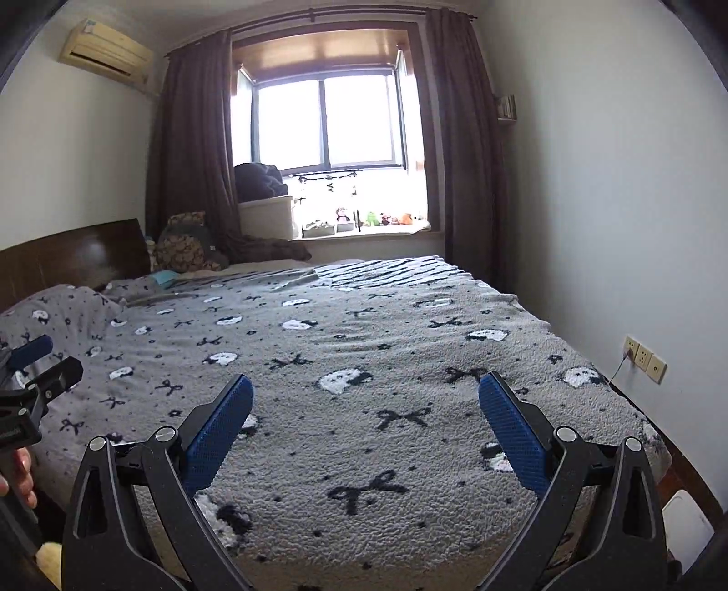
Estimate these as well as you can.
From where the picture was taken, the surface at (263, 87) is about 2074 millimeters away.
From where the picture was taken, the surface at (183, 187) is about 1591 millimeters away.
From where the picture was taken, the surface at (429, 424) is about 364 millimeters away.
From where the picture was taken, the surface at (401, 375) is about 496 millimeters away.
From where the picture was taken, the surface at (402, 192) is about 2469 millimeters away.
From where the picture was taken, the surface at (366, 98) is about 2198 millimeters away.
